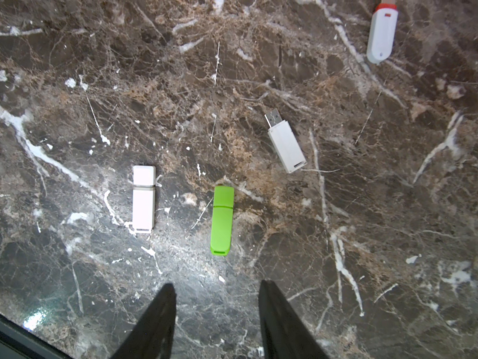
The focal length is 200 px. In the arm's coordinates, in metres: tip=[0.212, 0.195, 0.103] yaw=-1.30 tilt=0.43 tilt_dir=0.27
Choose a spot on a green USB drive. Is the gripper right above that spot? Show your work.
Green USB drive: pixel (222, 218)
Spot straight below the gripper: (219, 235)
Offset right in the picture: about 0.003 m
Offset up in the picture: about 0.014 m
Picture right, in the arm's axes = (cos(yaw), sin(yaw)) = (cos(-1.30), sin(-1.30)) = (0.267, -0.964)
Picture up, in the arm's axes = (-sin(yaw), cos(yaw)) = (0.964, 0.267)
Move = offset right * picture right + offset up * picture up = 0.003 * (0.267, -0.964) + 0.014 * (0.964, 0.267) = (0.014, 0.001) m
Target = tip + move = (0.212, 0.195) + (0.014, 0.001) = (0.226, 0.196) m
Length of the move = sqrt(0.014^2 + 0.001^2) = 0.014 m
Lined up (within 0.02 m)? 0.014 < 0.02, so yes
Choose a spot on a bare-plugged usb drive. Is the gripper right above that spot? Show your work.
Bare-plugged usb drive: pixel (282, 136)
Spot straight below the gripper: (219, 235)
Offset right in the picture: about 0.055 m
Offset up in the picture: about 0.082 m
Picture right, in the arm's axes = (cos(yaw), sin(yaw)) = (cos(-1.30), sin(-1.30)) = (0.267, -0.964)
Picture up, in the arm's axes = (-sin(yaw), cos(yaw)) = (0.964, 0.267)
Move = offset right * picture right + offset up * picture up = 0.055 * (0.267, -0.964) + 0.082 * (0.964, 0.267) = (0.094, -0.031) m
Target = tip + move = (0.212, 0.195) + (0.094, -0.031) = (0.306, 0.164) m
Length of the move = sqrt(0.094^2 + (-0.031)^2) = 0.099 m
Lined up (within 0.02 m)? 0.099 >= 0.02, so no
